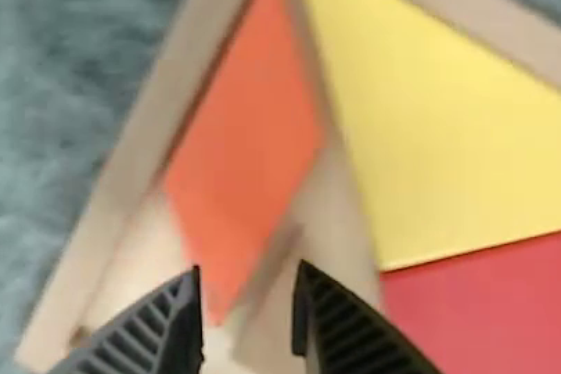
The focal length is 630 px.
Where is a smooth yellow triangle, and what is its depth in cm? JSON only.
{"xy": [477, 158], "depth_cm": 12.3}
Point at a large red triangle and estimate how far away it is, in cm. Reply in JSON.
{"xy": [513, 319], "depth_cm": 12.9}
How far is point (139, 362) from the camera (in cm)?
9.7
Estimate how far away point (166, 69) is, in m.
0.125
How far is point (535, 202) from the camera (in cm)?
12.4
